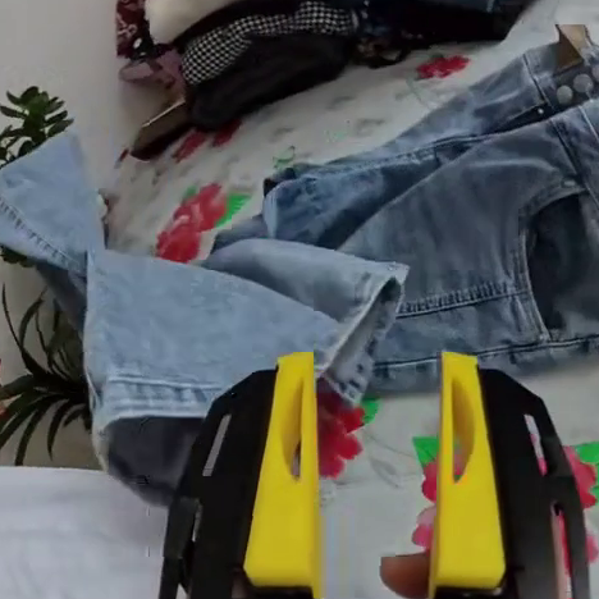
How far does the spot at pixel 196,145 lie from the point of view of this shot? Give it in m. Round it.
0.97 meters.

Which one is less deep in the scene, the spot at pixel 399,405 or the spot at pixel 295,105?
The spot at pixel 399,405.

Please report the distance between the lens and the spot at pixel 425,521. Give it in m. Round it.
0.22 meters.

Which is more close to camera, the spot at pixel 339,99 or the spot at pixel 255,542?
The spot at pixel 255,542.

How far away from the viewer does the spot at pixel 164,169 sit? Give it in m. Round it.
1.05 meters.

